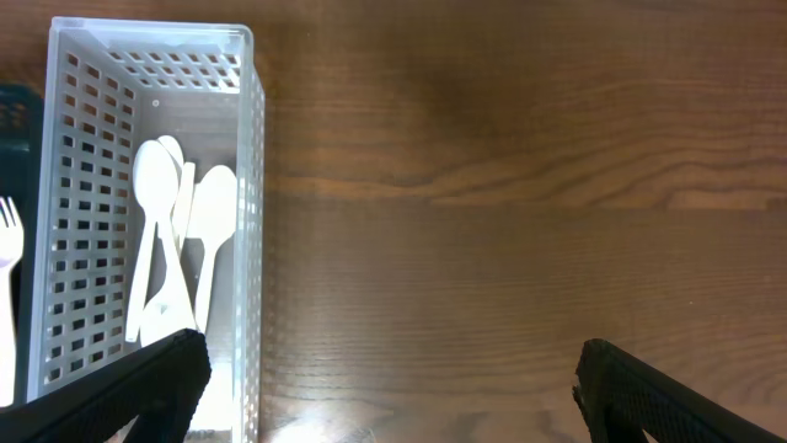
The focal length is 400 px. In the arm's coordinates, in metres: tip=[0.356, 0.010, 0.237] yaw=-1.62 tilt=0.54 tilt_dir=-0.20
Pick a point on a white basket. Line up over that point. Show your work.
White basket: pixel (149, 79)
Where the gripper would land: (364, 290)
Offset right in the image ≈ -0.175 m
Offset up in the image ≈ 0.169 m
Image right, in the arm's axes = (cos(yaw), sin(yaw)) = (cos(-1.62), sin(-1.62)) = (-0.049, -0.999)
Image up, in the arm's axes = (-sin(yaw), cos(yaw)) = (0.999, -0.049)
Move = offset right * image right + offset up * image up = -0.175 * (-0.049, -0.999) + 0.169 * (0.999, -0.049) = (0.177, 0.167) m
New position = tip + move = (0.356, 0.010) + (0.177, 0.167) = (0.533, 0.177) m
Distance to move = sqrt(0.177^2 + 0.167^2) = 0.243 m
Lined up before moving (within 0.02 m)? 0.243 >= 0.02, so no
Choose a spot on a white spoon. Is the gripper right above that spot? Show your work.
White spoon: pixel (212, 227)
Where the gripper would land: (364, 290)
Offset right in the image ≈ -0.127 m
Offset up in the image ≈ 0.053 m
Image right, in the arm's axes = (cos(yaw), sin(yaw)) = (cos(-1.62), sin(-1.62)) = (-0.049, -0.999)
Image up, in the arm's axes = (-sin(yaw), cos(yaw)) = (0.999, -0.049)
Move = offset right * image right + offset up * image up = -0.127 * (-0.049, -0.999) + 0.053 * (0.999, -0.049) = (0.059, 0.124) m
New position = tip + move = (0.356, 0.010) + (0.059, 0.124) = (0.415, 0.134) m
Distance to move = sqrt(0.059^2 + 0.124^2) = 0.137 m
Lined up (within 0.02 m)? 0.137 >= 0.02, so no
